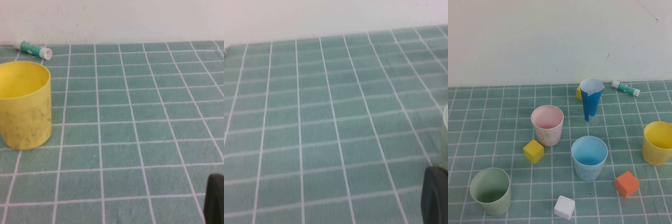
Operator: Is the spot at pixel (x=211, y=103) more than 110 centimetres from where the picture was taken?
Robot: no
Operator: Could you estimate how far the spot at pixel (x=156, y=69) is from the camera?
Robot: 52.7 centimetres
Operator: Nearer to camera: the yellow cup at (x=17, y=106), or the spot at pixel (x=84, y=83)?
Robot: the yellow cup at (x=17, y=106)
Operator: the depth at the spot at pixel (x=156, y=111)?
Robot: 42.7 centimetres
